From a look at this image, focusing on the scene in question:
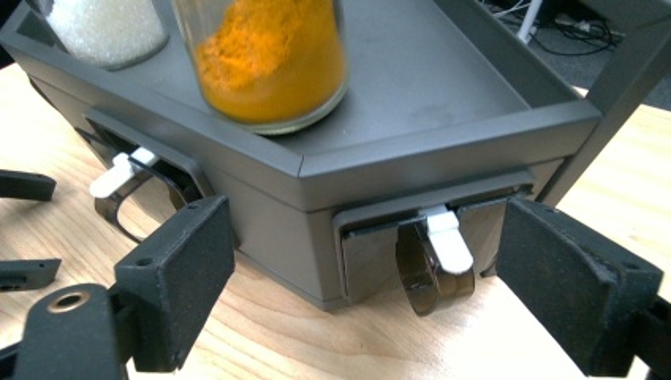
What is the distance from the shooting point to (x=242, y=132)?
114mm

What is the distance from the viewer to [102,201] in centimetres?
14.3

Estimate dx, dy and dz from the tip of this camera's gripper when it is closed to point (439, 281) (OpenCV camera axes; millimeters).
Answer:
(28, 26, 11)

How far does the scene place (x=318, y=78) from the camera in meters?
0.124

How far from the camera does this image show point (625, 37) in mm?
99

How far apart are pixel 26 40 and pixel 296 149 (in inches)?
6.21

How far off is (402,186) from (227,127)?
62mm

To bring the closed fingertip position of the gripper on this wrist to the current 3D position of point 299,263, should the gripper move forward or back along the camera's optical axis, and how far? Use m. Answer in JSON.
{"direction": "forward", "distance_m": 0.040}

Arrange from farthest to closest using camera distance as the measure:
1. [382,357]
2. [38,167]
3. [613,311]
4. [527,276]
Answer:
1. [38,167]
2. [382,357]
3. [527,276]
4. [613,311]

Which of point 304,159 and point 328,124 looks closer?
point 304,159

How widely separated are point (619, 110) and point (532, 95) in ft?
0.117

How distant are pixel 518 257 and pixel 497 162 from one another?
1.62 inches

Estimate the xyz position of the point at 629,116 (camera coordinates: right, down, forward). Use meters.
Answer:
(0.095, -0.024, 0.110)

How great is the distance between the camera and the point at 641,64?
0.096 meters

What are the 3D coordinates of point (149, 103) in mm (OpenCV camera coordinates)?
(-69, -32, 128)

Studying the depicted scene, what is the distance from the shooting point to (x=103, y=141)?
0.167 metres

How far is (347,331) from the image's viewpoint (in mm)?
186

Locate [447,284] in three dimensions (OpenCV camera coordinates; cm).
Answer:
(4.0, 3.4, 12.4)

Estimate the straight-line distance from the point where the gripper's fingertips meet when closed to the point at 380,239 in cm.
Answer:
2.0

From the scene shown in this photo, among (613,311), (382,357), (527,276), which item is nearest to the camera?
(613,311)

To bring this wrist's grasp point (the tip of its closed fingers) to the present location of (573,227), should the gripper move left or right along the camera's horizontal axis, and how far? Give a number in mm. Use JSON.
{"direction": "right", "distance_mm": 43}

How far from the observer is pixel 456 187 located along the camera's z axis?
12.1 centimetres

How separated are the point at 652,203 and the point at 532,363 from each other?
165 millimetres

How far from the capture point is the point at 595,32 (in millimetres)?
1518

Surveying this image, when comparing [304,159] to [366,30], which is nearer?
[304,159]

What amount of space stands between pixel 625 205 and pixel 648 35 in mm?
202

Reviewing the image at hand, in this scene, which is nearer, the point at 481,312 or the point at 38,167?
the point at 481,312
